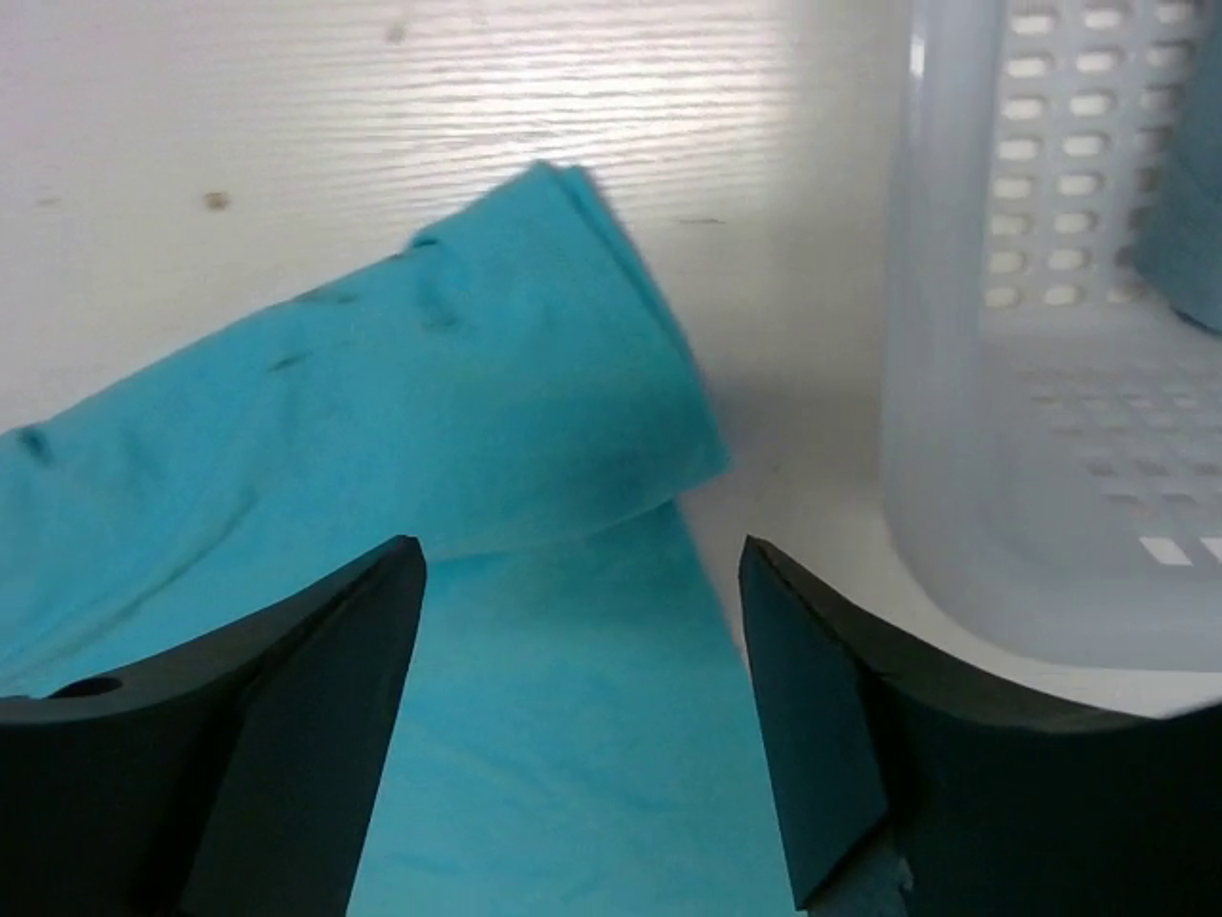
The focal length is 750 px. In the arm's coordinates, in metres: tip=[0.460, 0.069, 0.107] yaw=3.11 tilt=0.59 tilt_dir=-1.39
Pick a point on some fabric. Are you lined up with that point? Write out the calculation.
Fabric: pixel (485, 396)
Spot straight below the gripper: (630, 440)
Gap right in the image ≈ -0.045 m
Gap up in the image ≈ 0.013 m
Image right, in the arm's axes = (cos(yaw), sin(yaw)) = (cos(3.11), sin(3.11)) = (-1.000, 0.032)
Image up, in the arm's axes = (-sin(yaw), cos(yaw)) = (-0.032, -1.000)
Move = gap right · image right + gap up · image up = -0.045 · (-1.000, 0.032) + 0.013 · (-0.032, -1.000) = (0.045, -0.014) m
Goal = tip + move = (0.460, 0.069) + (0.045, -0.014) = (0.505, 0.055) m
Distance to move = √(0.045² + (-0.014)²) = 0.047 m
Lined up (within 0.02 m)? 0.047 ≥ 0.02, so no
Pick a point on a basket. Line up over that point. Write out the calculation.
Basket: pixel (1054, 400)
Spot straight below the gripper: (630, 440)
Gap right in the image ≈ 0.105 m
Gap up in the image ≈ 0.024 m
Image right, in the arm's axes = (cos(yaw), sin(yaw)) = (cos(3.11), sin(3.11)) = (-1.000, 0.032)
Image up, in the arm's axes = (-sin(yaw), cos(yaw)) = (-0.032, -1.000)
Move = gap right · image right + gap up · image up = 0.105 · (-1.000, 0.032) + 0.024 · (-0.032, -1.000) = (-0.106, -0.021) m
Goal = tip + move = (0.460, 0.069) + (-0.106, -0.021) = (0.354, 0.048) m
Distance to move = √((-0.106)² + (-0.021)²) = 0.108 m
Lined up to begin with (within 0.02 m)? 0.108 ≥ 0.02, so no
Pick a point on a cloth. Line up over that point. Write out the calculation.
Cloth: pixel (1177, 256)
Spot straight below the gripper: (630, 440)
Gap right in the image ≈ 0.138 m
Gap up in the image ≈ 0.056 m
Image right, in the arm's axes = (cos(yaw), sin(yaw)) = (cos(3.11), sin(3.11)) = (-1.000, 0.032)
Image up, in the arm's axes = (-sin(yaw), cos(yaw)) = (-0.032, -1.000)
Move = gap right · image right + gap up · image up = 0.138 · (-1.000, 0.032) + 0.056 · (-0.032, -1.000) = (-0.140, -0.052) m
Goal = tip + move = (0.460, 0.069) + (-0.140, -0.052) = (0.320, 0.017) m
Distance to move = √((-0.140)² + (-0.052)²) = 0.149 m
Lined up to begin with (within 0.02 m)? 0.149 ≥ 0.02, so no
